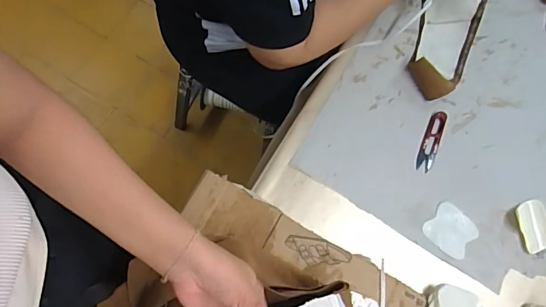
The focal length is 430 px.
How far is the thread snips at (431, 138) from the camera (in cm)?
66.3
